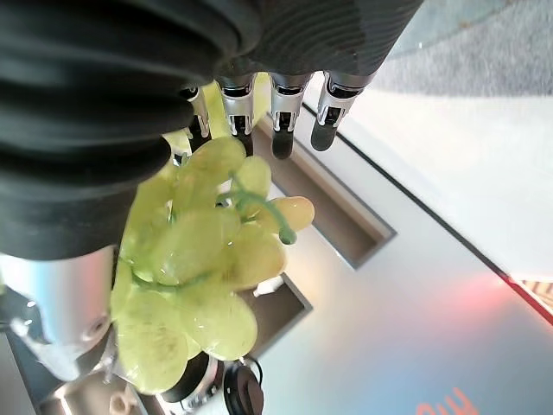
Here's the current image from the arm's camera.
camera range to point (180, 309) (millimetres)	114
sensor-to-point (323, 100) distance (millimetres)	150
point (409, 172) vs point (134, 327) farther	point (409, 172)
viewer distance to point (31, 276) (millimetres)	67
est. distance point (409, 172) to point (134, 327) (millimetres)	1467
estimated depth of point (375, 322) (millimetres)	1253
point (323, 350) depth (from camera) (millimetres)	1230
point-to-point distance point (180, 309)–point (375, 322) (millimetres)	1333
